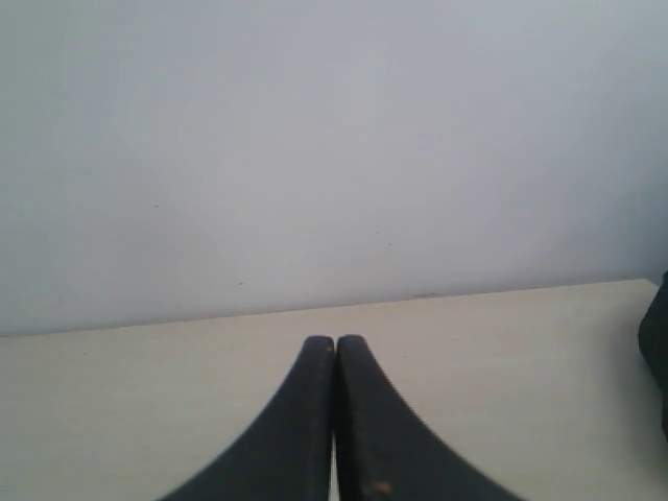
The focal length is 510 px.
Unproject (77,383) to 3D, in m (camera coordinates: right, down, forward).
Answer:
(-0.293, 0.176, 0.599)

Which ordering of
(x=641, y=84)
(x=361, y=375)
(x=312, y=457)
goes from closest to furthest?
(x=312, y=457) → (x=361, y=375) → (x=641, y=84)

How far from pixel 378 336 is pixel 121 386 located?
0.985 ft

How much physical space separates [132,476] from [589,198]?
624 mm

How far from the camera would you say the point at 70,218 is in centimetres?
67.9

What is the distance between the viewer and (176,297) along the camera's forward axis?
2.374 feet

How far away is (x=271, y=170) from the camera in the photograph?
26.13 inches

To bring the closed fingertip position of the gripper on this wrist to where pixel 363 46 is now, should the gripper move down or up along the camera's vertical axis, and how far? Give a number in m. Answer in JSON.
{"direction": "up", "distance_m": 0.253}

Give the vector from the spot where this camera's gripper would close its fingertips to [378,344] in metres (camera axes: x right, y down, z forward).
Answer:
(0.053, 0.102, 0.491)

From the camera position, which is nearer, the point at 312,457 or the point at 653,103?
the point at 312,457

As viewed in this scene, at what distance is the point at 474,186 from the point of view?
2.229ft

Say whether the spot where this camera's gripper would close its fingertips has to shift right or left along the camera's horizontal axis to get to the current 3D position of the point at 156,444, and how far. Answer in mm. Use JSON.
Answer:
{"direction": "left", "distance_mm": 165}

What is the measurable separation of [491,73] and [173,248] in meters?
0.466

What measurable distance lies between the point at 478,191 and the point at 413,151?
10.4cm

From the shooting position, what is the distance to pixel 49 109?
24.80 inches

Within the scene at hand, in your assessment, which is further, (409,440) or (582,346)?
(582,346)

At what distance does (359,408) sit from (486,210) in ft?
2.109

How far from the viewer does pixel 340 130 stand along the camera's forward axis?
64.8cm

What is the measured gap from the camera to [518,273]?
2.388 feet

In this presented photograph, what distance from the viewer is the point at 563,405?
0.485m

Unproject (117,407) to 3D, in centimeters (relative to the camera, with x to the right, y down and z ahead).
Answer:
(-22.5, 18.5, 54.4)

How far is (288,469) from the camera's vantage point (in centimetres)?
6.7

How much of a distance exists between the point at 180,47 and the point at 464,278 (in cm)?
47.7

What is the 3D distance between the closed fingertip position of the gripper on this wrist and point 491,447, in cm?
37.8

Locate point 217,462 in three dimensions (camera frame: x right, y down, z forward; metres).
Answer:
(-0.015, 0.031, 0.069)

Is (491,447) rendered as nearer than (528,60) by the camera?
Yes

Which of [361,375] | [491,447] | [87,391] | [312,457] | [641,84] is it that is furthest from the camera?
[641,84]
